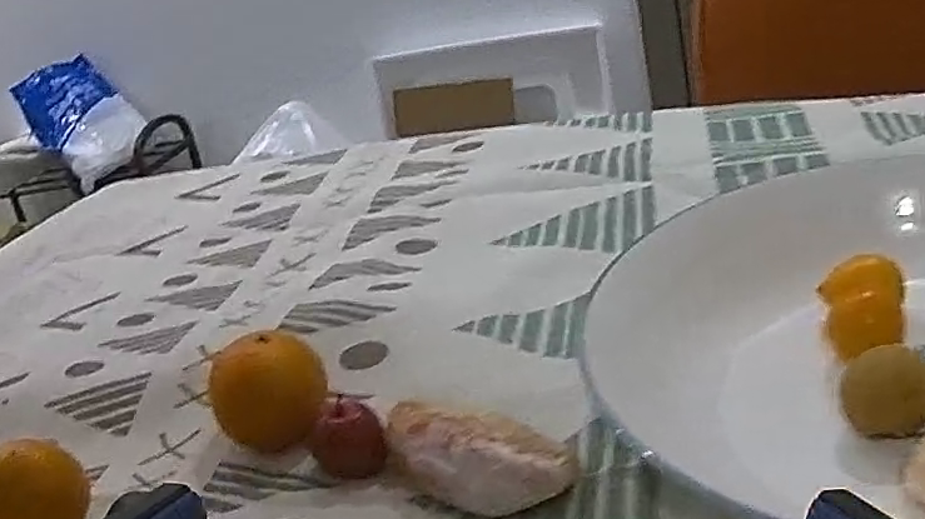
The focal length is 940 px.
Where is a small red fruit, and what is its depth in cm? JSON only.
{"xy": [351, 447], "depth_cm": 27.9}
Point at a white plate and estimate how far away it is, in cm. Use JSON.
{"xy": [706, 355], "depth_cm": 28.6}
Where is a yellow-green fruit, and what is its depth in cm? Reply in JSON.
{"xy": [886, 384], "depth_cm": 23.4}
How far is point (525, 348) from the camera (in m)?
0.326
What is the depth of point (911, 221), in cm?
31.2
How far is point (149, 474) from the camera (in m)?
0.305
